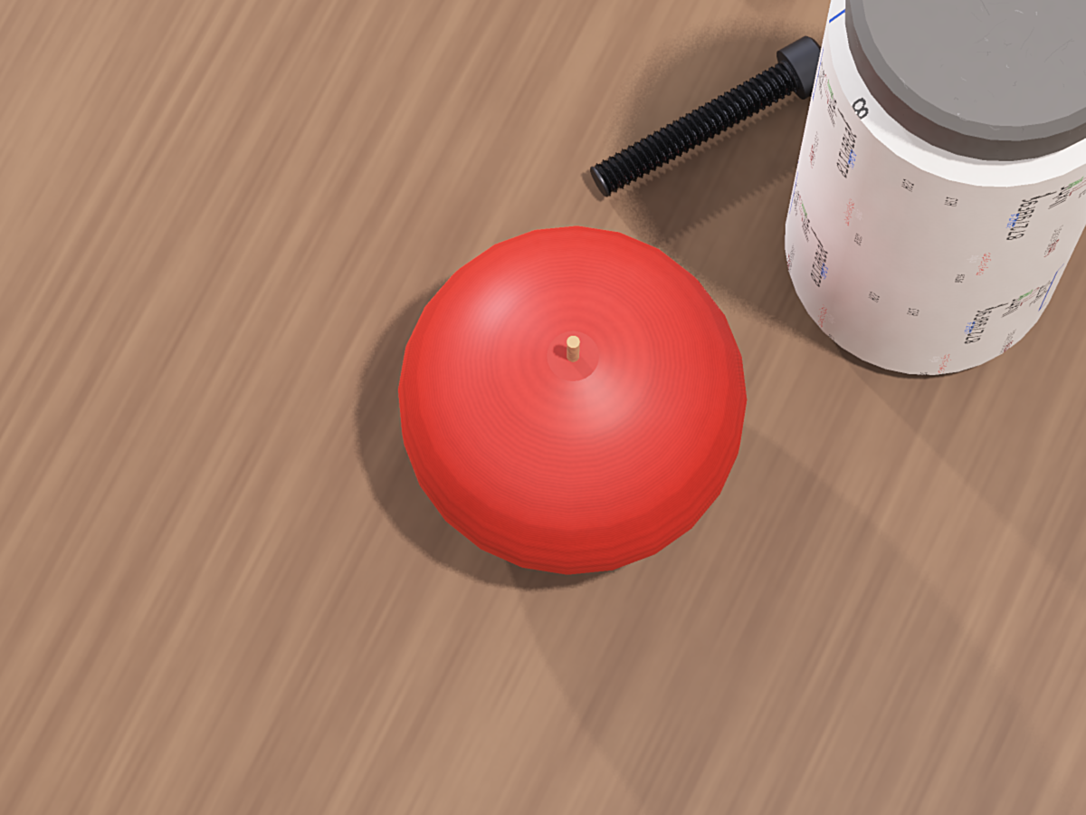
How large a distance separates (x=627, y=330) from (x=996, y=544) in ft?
0.355

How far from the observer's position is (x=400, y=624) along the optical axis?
2.432 feet

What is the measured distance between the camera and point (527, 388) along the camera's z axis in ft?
2.253

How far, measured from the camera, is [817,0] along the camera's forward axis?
30.66 inches

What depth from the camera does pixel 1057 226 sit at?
2.180 feet

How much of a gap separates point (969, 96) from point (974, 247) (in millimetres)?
58

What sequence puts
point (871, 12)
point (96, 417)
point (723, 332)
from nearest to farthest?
point (871, 12)
point (723, 332)
point (96, 417)

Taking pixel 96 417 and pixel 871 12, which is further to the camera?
pixel 96 417

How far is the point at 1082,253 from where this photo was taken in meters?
0.763

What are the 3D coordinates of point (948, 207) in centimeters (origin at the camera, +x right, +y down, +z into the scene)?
(7.6, -3.7, 64.2)

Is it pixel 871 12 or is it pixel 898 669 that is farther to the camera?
pixel 898 669

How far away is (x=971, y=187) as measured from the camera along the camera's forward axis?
2.065 ft

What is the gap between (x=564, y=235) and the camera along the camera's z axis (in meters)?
0.707

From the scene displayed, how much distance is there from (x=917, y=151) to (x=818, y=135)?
4.6 centimetres

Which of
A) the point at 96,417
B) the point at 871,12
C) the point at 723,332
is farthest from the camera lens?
the point at 96,417

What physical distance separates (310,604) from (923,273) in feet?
0.511

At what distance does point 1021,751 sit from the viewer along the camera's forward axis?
733 millimetres

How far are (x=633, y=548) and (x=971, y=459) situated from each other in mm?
90

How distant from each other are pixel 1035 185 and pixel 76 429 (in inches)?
9.19

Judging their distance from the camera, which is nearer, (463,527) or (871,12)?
(871,12)

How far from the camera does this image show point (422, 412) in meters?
0.701

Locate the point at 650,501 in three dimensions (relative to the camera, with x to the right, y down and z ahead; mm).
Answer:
(22, 19, 694)

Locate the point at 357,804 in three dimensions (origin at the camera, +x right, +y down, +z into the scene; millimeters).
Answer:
(-40, 84, 731)
